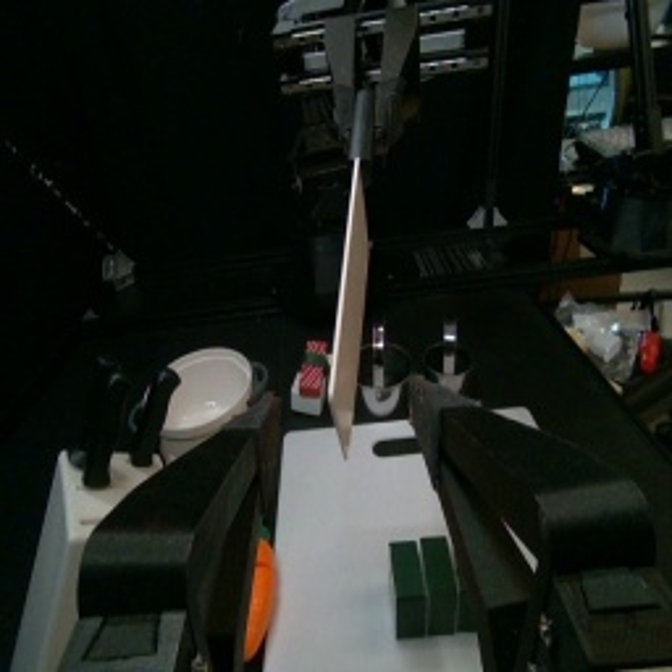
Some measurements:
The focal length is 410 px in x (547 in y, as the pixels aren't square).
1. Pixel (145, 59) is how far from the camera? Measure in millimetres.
Approximately 695 mm.
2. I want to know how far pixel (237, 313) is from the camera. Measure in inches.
It's about 26.4 in away.
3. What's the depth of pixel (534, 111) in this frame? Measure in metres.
That's 0.775 m.
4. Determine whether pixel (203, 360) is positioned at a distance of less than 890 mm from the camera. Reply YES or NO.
YES.
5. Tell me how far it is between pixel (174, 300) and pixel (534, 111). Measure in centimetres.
That's roughly 71.8 cm.
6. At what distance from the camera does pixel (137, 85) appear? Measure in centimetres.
Depth: 70.8 cm.
